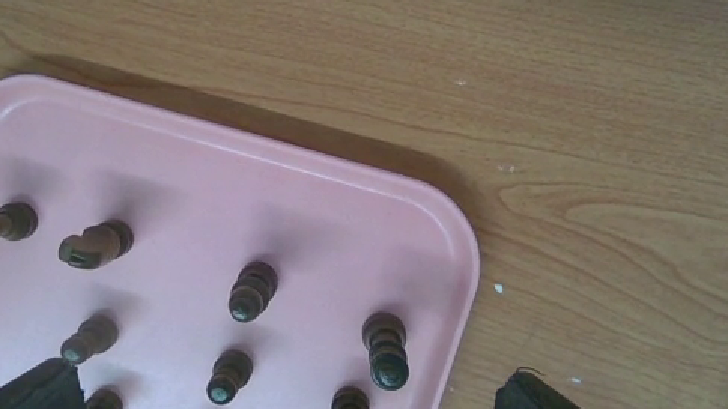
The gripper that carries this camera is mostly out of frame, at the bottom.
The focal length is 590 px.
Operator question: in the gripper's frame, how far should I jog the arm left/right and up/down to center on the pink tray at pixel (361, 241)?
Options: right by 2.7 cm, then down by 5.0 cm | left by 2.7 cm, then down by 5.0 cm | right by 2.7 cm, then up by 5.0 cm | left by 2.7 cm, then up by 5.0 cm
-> right by 2.7 cm, then down by 5.0 cm
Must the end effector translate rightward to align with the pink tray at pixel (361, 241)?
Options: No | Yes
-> Yes
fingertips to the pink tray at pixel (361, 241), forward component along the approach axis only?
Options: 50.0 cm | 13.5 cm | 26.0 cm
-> 13.5 cm
